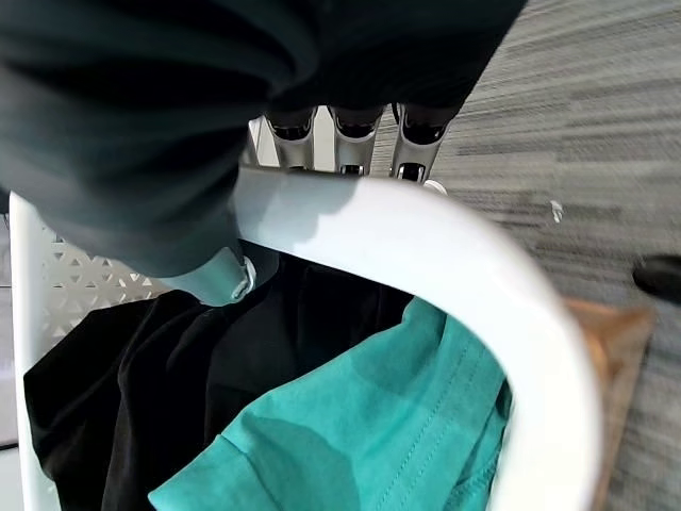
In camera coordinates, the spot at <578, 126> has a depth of 58.5 centimeters.
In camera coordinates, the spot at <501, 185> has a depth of 67.9 centimeters.
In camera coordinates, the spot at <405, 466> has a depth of 11.2 centimeters.
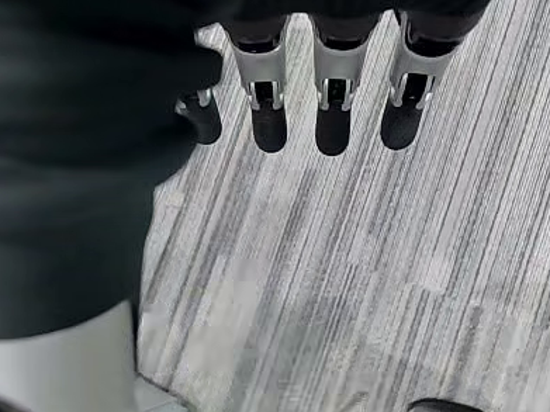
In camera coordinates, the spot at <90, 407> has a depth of 6.9 centimeters.
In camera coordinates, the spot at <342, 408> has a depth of 59.3 centimeters.
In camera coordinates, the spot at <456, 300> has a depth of 56.8 centimeters.
